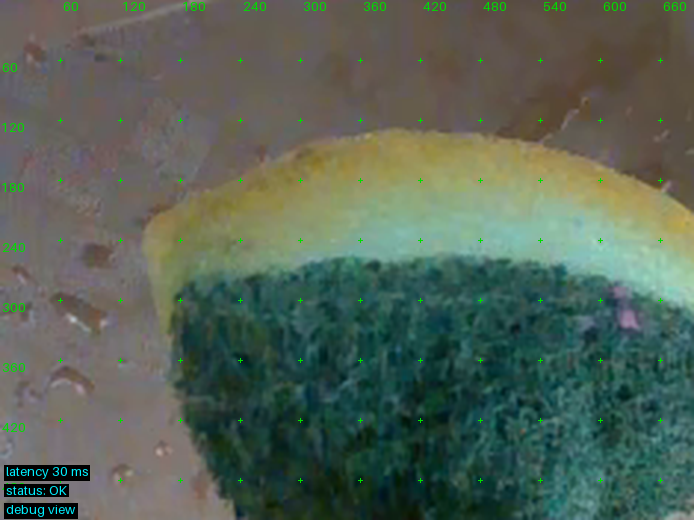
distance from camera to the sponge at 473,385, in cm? 7.8
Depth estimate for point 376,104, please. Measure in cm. 18.1
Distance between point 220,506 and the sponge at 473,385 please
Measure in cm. 13.3
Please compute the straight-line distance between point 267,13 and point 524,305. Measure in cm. 10.4
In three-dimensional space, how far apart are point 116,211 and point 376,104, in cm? 5.0
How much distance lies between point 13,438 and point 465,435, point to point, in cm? 12.6
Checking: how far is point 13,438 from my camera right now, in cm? 18.1
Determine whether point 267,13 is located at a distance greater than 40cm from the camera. No
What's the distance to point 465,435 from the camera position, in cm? 7.7
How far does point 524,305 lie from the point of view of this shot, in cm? 7.9
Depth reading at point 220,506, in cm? 20.0
